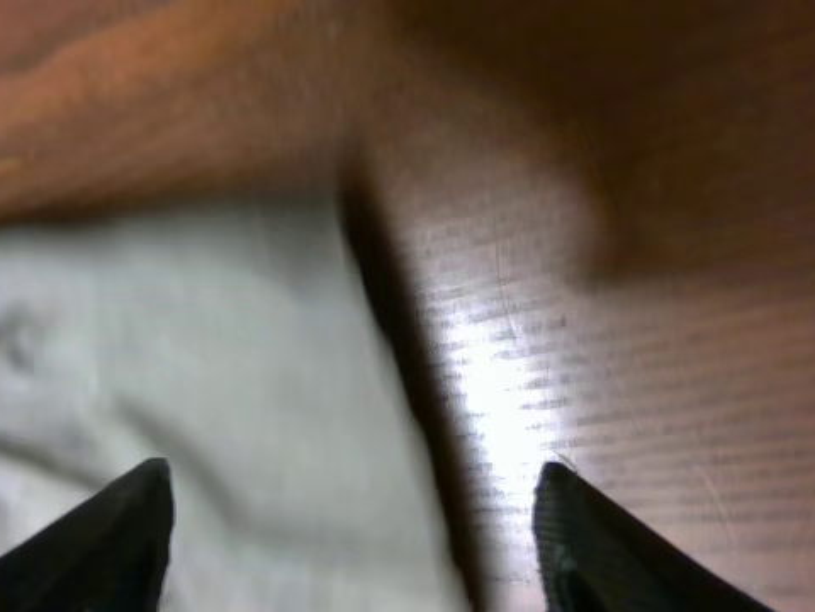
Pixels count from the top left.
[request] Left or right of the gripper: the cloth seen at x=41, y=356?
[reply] left
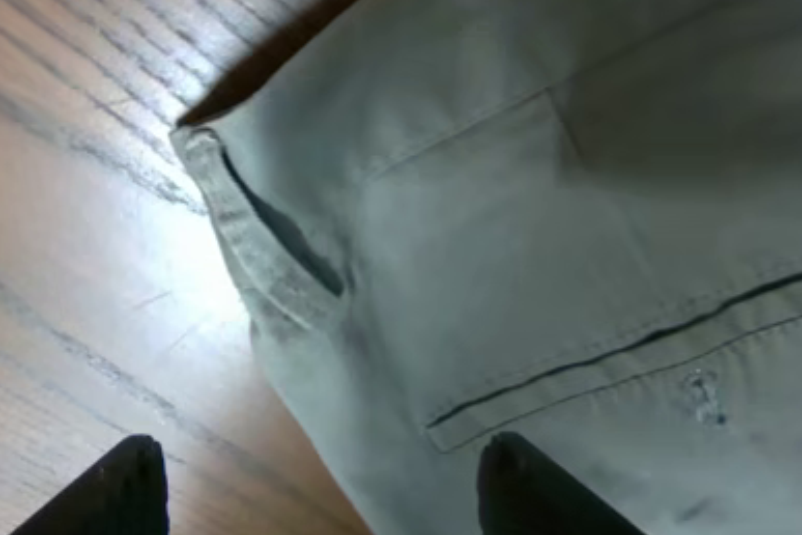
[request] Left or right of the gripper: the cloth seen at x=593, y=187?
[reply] right
